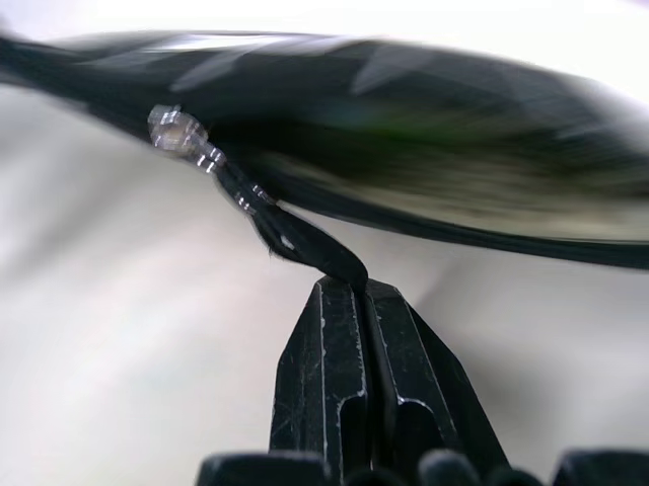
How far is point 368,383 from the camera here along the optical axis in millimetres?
60

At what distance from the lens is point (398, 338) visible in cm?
6.6

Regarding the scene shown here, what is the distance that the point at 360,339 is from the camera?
0.219 ft

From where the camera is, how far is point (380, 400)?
6.1 cm

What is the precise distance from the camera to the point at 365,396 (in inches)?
2.29

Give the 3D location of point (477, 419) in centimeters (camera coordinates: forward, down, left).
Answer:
(5.9, 2.6, -2.3)

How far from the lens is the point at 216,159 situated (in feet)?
0.309

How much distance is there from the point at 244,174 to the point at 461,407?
0.219 feet

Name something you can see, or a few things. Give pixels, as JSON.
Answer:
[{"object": "black zipper pull cord", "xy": [304, 243]}]

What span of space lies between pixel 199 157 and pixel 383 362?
0.209 ft

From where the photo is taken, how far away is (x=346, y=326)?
2.70 inches

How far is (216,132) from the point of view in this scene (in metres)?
0.099

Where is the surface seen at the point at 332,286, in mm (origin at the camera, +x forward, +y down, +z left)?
(80, 8, -3)
